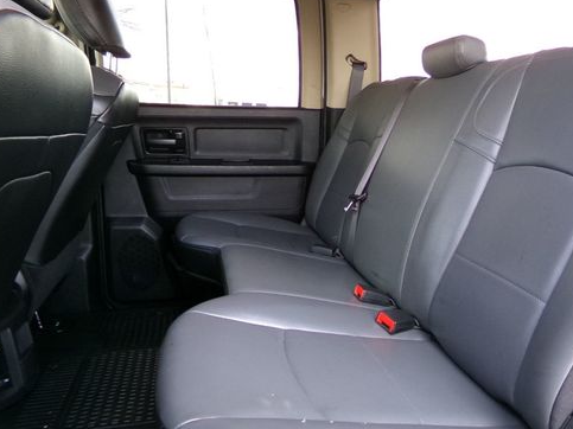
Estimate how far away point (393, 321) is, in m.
0.93
